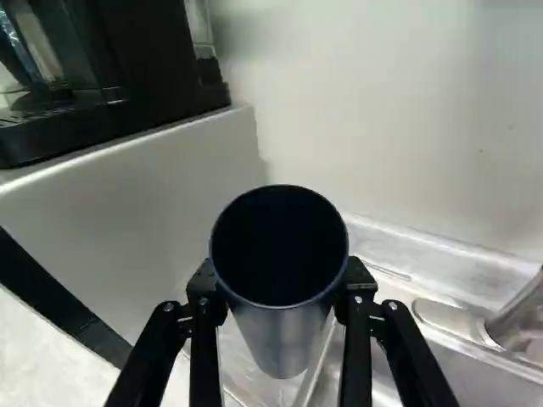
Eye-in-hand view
[request] Tell me the distance from the viewpoint to the surface at (434,196).
[reply] roughly 36.0cm
[request] i need the depth for the surface at (398,158)
[reply] roughly 35.8cm
[request] What's the depth to the surface at (397,159)?
[reply] roughly 36.0cm
[request] By how much does the camera's distance to the surface at (240,122) exceed its distance to the surface at (133,155)?
[reply] roughly 12.8cm
